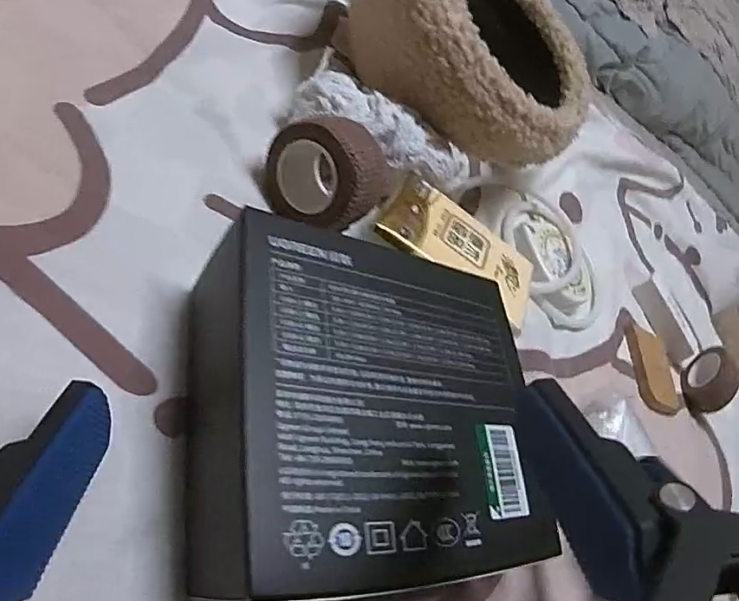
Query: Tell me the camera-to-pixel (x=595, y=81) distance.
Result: Looks like 65.5 cm.
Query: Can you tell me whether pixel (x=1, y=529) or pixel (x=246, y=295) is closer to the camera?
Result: The closer one is pixel (x=1, y=529).
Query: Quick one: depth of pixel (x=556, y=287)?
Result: Depth: 26.5 cm.
